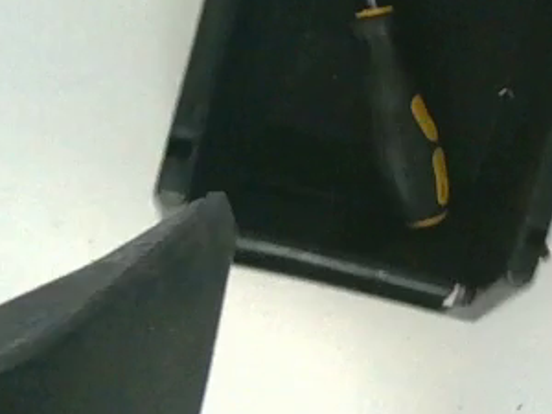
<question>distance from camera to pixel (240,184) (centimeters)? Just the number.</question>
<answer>31.4</answer>
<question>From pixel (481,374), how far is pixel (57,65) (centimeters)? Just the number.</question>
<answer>21.5</answer>
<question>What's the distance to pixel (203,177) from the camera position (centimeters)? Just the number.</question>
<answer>26.7</answer>
